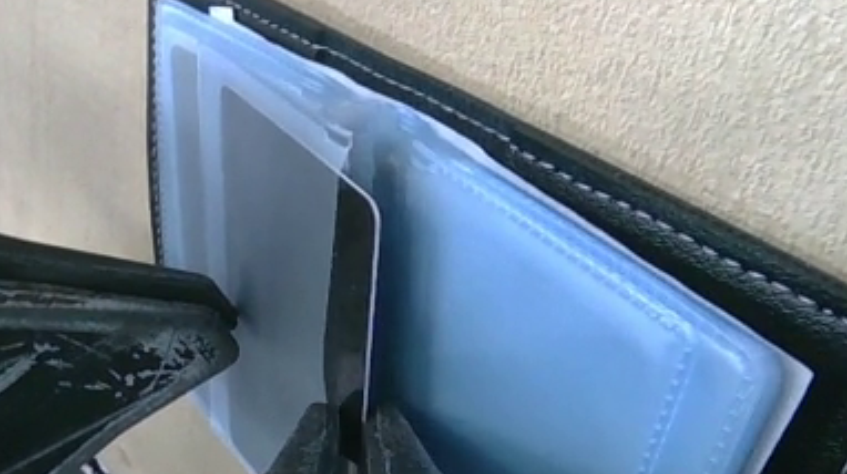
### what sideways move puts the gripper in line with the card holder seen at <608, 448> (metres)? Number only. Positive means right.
0.032

